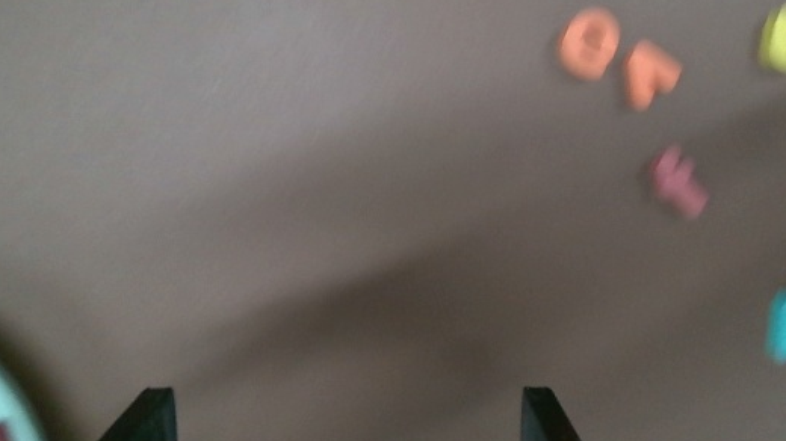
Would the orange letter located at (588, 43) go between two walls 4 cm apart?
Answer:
Yes.
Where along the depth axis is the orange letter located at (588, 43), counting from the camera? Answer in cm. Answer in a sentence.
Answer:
I'd say 26.1 cm.
